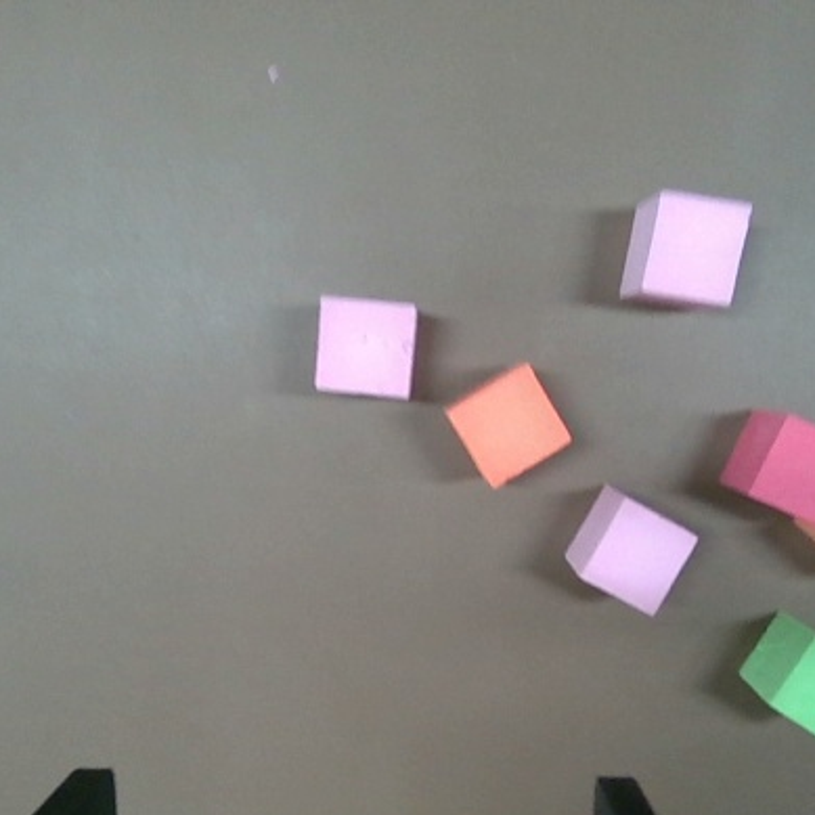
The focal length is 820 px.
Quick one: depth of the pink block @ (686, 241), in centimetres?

It's 51.8 cm away.

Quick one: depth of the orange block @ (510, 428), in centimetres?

It's 53.9 cm away.

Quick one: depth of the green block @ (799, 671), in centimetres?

It's 56.8 cm away.

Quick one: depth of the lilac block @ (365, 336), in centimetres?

It's 52.8 cm away.

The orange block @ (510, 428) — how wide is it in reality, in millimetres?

62 mm

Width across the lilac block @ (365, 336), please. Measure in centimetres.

Just about 6.1 cm.

